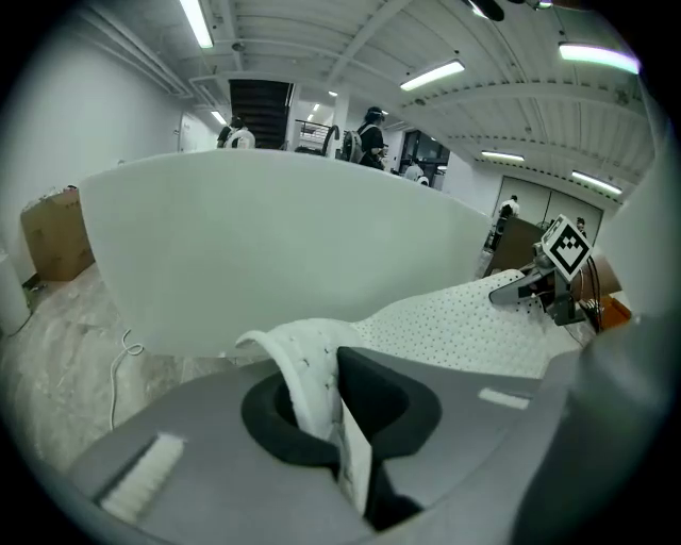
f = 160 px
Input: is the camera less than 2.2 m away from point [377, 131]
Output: Yes.
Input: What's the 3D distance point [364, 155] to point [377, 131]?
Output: I'd say 0.34 m.
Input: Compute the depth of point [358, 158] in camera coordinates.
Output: I'd say 1.58 m.
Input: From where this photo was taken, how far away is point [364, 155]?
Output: It's roughly 1.59 m from the lens.
